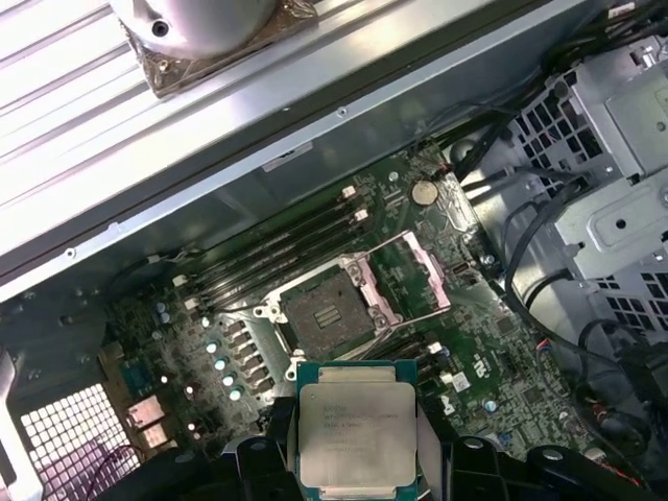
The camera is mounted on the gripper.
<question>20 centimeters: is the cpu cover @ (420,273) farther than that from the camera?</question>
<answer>yes</answer>
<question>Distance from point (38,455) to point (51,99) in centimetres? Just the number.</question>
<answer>30.2</answer>
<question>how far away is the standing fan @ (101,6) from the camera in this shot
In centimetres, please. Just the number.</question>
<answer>no standing fan visible</answer>
